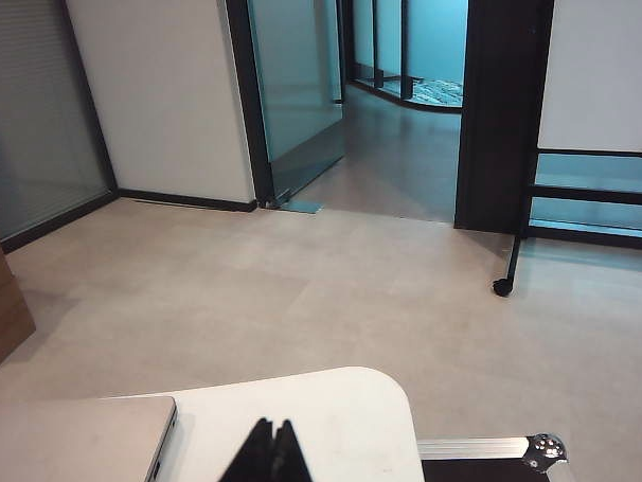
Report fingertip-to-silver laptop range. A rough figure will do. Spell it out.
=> three hundred thirty-five millimetres
